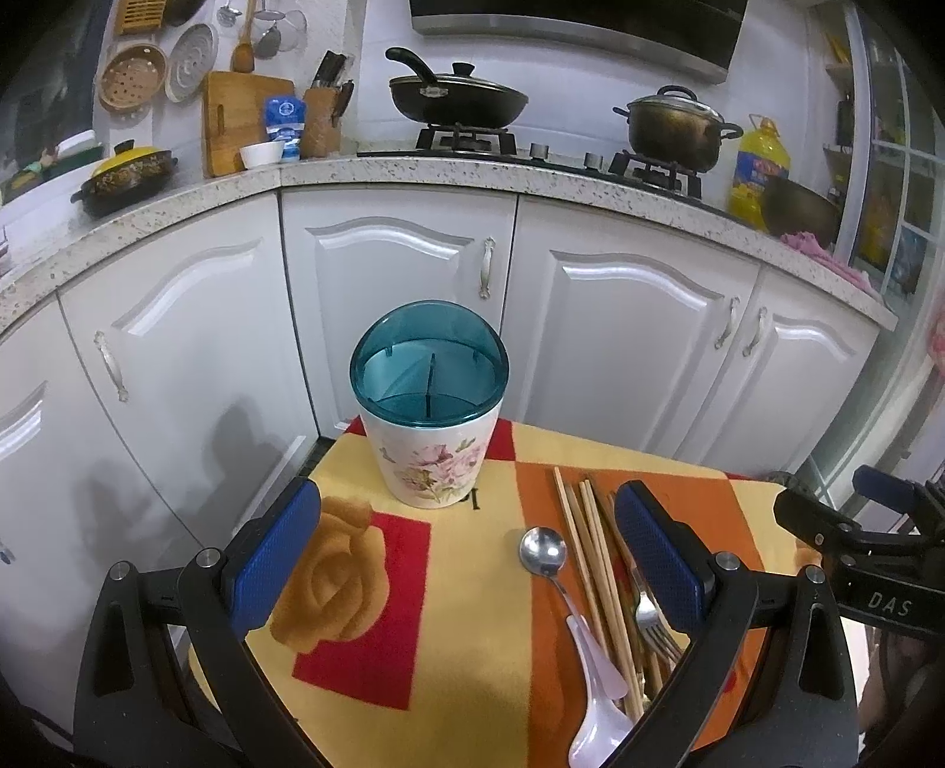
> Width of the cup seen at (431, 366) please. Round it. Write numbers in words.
Eleven centimetres.
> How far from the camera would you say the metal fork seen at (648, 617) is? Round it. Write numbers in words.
Twenty-two centimetres.
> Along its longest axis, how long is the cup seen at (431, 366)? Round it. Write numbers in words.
Seventeen centimetres.
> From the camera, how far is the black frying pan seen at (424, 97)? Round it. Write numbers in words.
Fifty-five centimetres.
